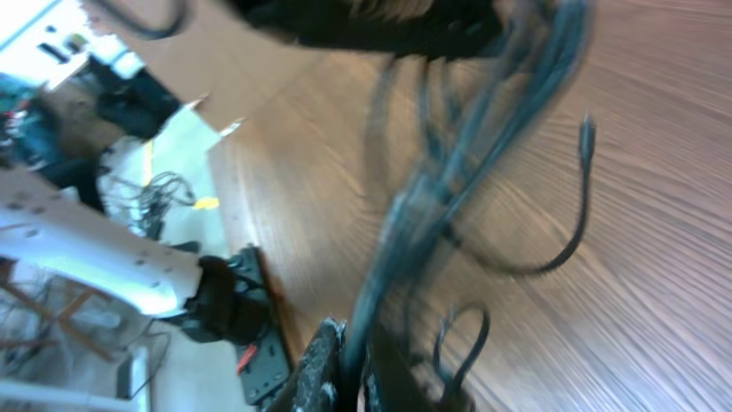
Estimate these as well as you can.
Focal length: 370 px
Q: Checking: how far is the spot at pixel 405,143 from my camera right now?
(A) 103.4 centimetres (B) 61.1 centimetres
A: B
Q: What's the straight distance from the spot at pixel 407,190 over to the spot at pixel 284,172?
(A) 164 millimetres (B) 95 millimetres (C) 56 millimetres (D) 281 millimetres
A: D
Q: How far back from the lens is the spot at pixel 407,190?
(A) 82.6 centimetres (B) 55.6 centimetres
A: B
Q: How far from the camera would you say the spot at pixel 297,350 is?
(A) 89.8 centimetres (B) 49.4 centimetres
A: B
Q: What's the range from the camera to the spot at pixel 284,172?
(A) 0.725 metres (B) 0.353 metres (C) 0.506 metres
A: A
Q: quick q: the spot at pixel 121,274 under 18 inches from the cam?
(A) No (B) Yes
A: B
